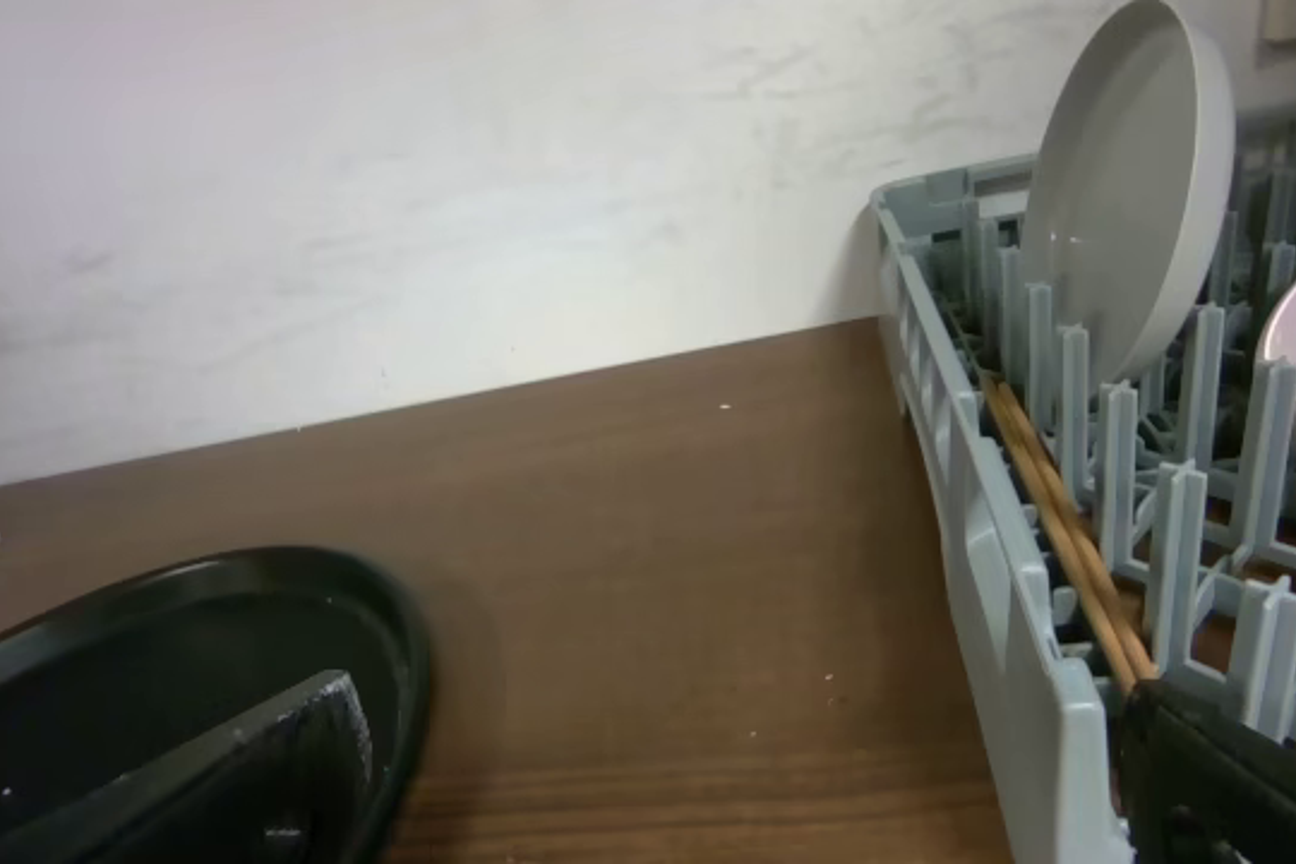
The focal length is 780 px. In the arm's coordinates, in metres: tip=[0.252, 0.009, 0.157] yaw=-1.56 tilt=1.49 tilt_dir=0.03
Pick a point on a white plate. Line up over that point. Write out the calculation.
White plate: at (1134, 166)
Where the gripper would land: below the image
Gap right in the image ≈ 0.192 m
Gap up in the image ≈ 0.326 m
Image right, in the arm's axes = (cos(yaw), sin(yaw)) = (cos(-1.56), sin(-1.56)) = (0.011, -1.000)
Image up, in the arm's axes = (-sin(yaw), cos(yaw)) = (1.000, 0.011)
Move = gap right × image right + gap up × image up = 0.192 × (0.011, -1.000) + 0.326 × (1.000, 0.011) = (0.328, -0.188) m
Target = tip + move = (0.252, 0.009) + (0.328, -0.188) = (0.580, -0.179) m
Distance to move = √(0.328² + (-0.188)²) = 0.378 m
Lined up already (within 0.02 m)? 0.378 ≥ 0.02, so no
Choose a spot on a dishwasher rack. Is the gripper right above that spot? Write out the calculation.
Dishwasher rack: at (1186, 481)
Where the gripper would land: below the image
Gap right in the image ≈ 0.120 m
Gap up in the image ≈ 0.127 m
Image right, in the arm's axes = (cos(yaw), sin(yaw)) = (cos(-1.56), sin(-1.56)) = (0.011, -1.000)
Image up, in the arm's axes = (-sin(yaw), cos(yaw)) = (1.000, 0.011)
Move = gap right × image right + gap up × image up = 0.120 × (0.011, -1.000) + 0.127 × (1.000, 0.011) = (0.128, -0.119) m
Target = tip + move = (0.252, 0.009) + (0.128, -0.119) = (0.380, -0.110) m
Distance to move = √(0.128² + (-0.119)²) = 0.175 m
Lined up (within 0.02 m)? 0.175 ≥ 0.02, so no
